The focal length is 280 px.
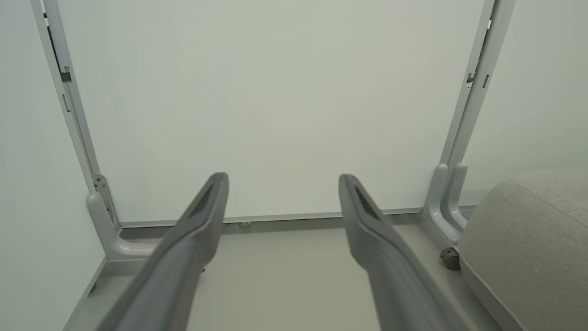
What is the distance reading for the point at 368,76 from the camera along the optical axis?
27.24 inches

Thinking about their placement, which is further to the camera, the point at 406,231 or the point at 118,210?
the point at 406,231

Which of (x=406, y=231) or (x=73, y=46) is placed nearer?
(x=73, y=46)

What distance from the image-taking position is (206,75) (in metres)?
0.620

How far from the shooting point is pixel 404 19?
650mm

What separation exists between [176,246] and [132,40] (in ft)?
2.124

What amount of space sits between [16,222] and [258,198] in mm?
523

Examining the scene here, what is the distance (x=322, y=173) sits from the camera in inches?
31.10

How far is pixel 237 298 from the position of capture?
0.654 metres

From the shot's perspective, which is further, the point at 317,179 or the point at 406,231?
the point at 406,231

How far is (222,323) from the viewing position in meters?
0.595

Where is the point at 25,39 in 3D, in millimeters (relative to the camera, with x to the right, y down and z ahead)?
(-422, -199, 388)

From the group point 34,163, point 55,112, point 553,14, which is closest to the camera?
point 34,163

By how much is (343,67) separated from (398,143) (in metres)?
0.274

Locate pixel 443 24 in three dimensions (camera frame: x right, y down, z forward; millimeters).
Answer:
(355, -335, 671)

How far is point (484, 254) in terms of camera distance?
1.976 feet

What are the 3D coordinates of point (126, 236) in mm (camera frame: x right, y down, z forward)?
(-498, 212, 781)

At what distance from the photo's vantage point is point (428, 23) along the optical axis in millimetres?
664

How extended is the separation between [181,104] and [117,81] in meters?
0.146

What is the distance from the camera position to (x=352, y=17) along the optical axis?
24.65 inches

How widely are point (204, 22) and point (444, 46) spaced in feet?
1.881

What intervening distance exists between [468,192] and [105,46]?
108.5 centimetres

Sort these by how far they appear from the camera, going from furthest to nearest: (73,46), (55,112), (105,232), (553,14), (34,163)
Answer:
1. (553,14)
2. (105,232)
3. (73,46)
4. (55,112)
5. (34,163)
